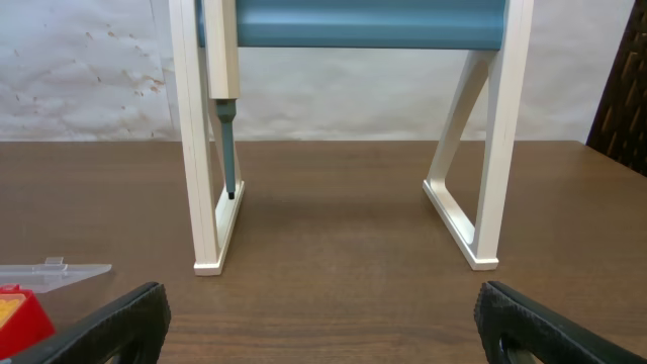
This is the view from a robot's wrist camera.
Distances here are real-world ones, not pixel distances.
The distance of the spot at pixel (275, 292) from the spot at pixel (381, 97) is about 16.7 inches.
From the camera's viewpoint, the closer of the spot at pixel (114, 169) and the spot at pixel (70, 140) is the spot at pixel (114, 169).
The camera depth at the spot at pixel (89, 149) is 23.0 inches.
